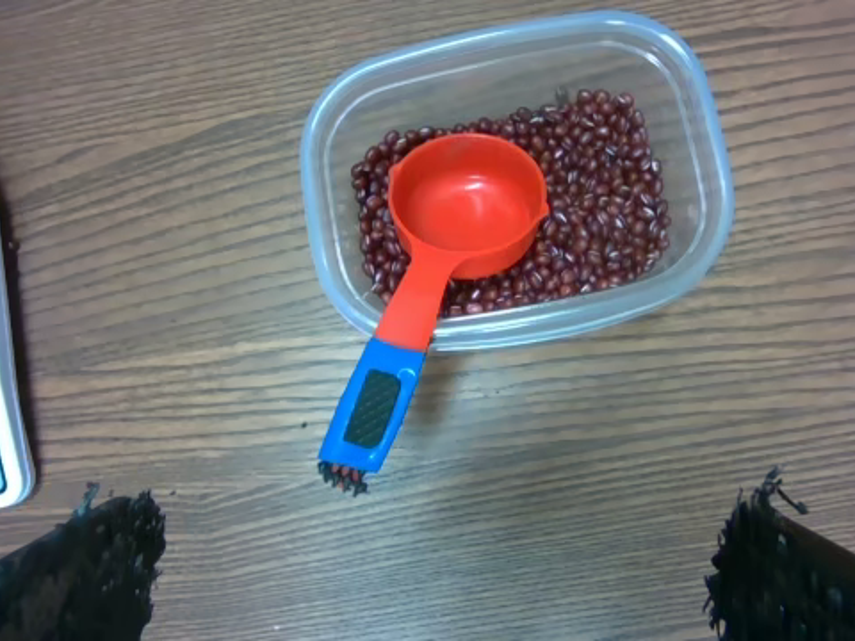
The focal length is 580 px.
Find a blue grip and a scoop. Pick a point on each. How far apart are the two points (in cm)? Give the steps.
Blue grip: pixel (385, 376), depth ~ 20.0 cm
Scoop: pixel (469, 205), depth ~ 26.1 cm
Gap across the image ~ 7.8 cm
Depth gap = 26.1 - 20.0 = 6.1 cm
Distance = sqrt(gap across the image**2 + depth gap**2) = sqrt(7.8**2 + 6.1**2) = 9.9 cm
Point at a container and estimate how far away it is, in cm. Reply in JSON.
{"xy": [476, 73], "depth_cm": 23.4}
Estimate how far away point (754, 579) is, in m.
0.086
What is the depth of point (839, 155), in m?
0.280
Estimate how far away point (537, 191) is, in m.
0.244
